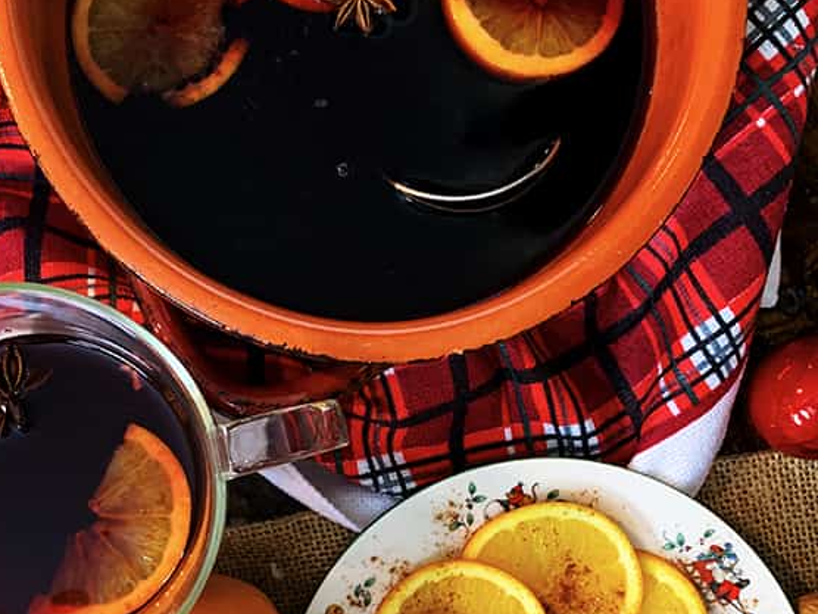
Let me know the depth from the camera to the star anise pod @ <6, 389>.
About 63.2 cm from the camera.
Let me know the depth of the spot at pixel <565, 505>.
About 72.3 cm from the camera.
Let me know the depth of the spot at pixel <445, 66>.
About 59.2 cm from the camera.
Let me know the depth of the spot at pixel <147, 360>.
About 63.1 cm from the camera.
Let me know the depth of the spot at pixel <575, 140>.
About 59.3 cm from the camera.
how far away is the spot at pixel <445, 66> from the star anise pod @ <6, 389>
Estimated: 16.6 cm.
